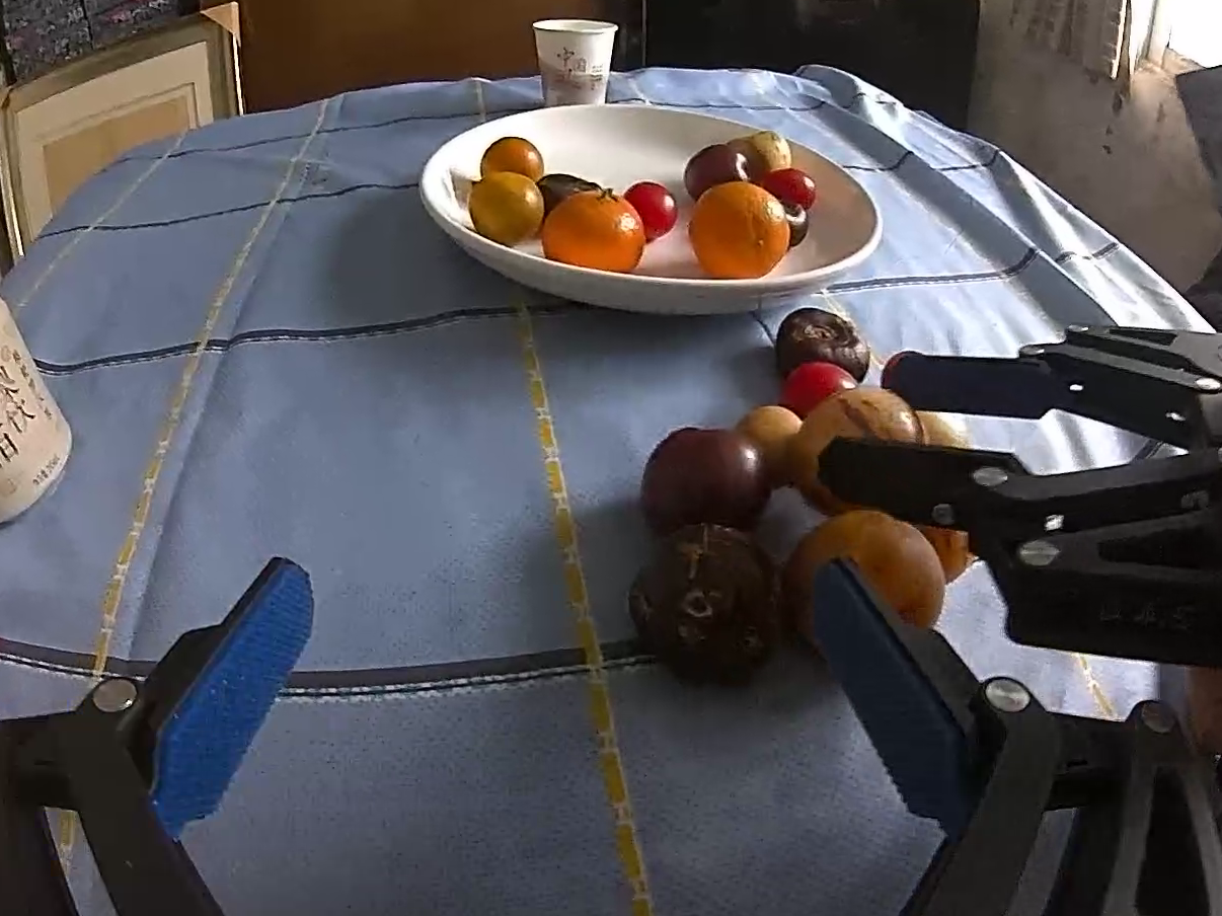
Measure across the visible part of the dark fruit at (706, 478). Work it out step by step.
True span ~ 3.8 cm
Endpoints: (641, 484), (771, 474)
Span in pixels = sqrt((771 - 641)**2 + (484 - 474)**2) = 130 px
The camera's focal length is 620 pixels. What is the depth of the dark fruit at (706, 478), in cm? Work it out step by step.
Distance from the camera = focal length * true span / span in pixels = 620 * 3.8 / 130 = 18.1 cm
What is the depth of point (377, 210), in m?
0.367
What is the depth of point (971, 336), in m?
0.279
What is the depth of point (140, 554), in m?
0.179
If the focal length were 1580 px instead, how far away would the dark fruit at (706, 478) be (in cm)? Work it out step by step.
Distance from the camera = focal length * true span / span in pixels = 1580 * 3.8 / 130 = 46.2 cm
